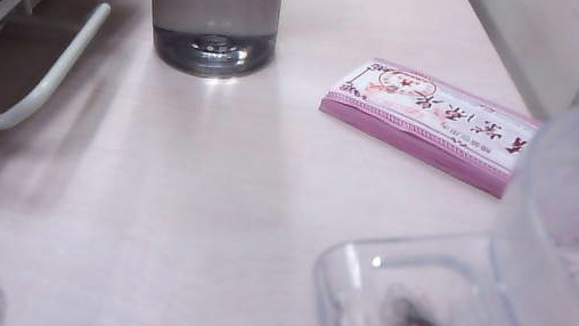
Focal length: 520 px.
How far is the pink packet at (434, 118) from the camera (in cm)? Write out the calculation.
Actual size ~ 8.7 cm
Edge pixels: (347, 76), (516, 159)
Size in the image = sqrt((516 - 347)**2 + (159 - 76)**2) = 188 px
Distance from the camera = focal length * actual size / size in the image = 520 * 8.7 / 188 = 24.1 cm
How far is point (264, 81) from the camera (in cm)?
27.7
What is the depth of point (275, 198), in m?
0.208
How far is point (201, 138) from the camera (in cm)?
23.5
